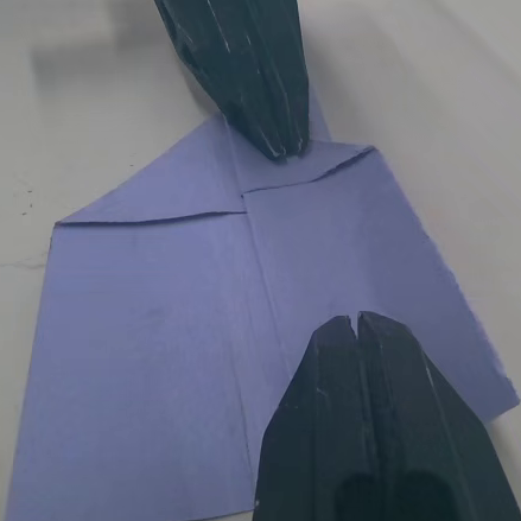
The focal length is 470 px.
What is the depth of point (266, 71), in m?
0.120
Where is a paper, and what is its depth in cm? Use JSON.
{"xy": [191, 283], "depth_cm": 10.8}
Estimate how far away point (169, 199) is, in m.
0.123
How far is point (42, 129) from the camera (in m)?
0.133
